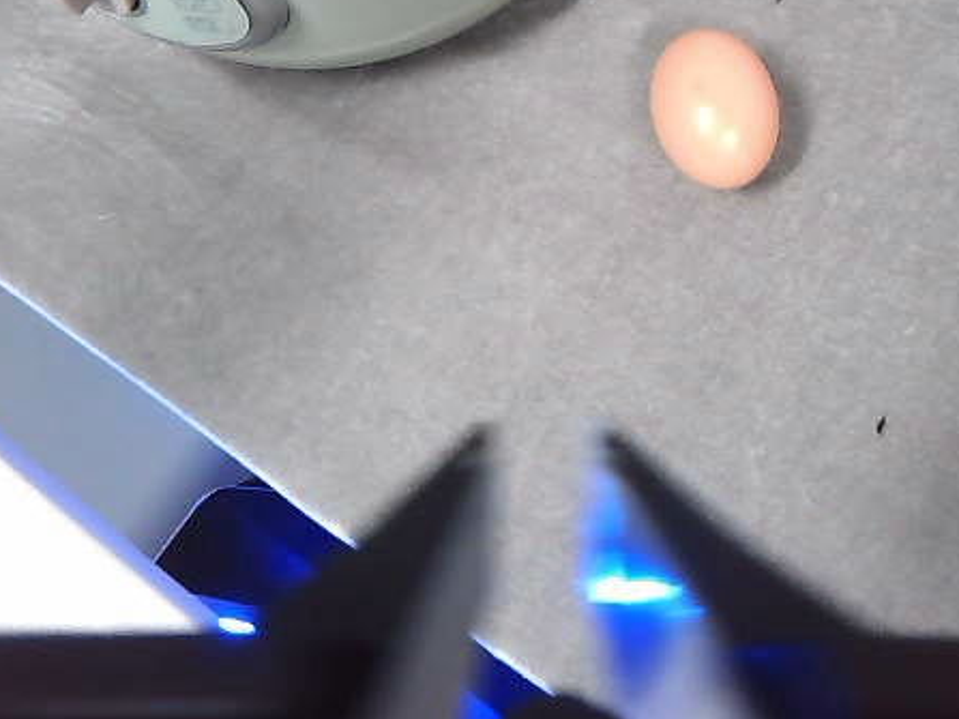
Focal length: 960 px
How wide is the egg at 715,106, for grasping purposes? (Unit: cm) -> Around 4.4 cm, I'd say.
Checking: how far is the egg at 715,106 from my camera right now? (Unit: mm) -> Depth: 329 mm.
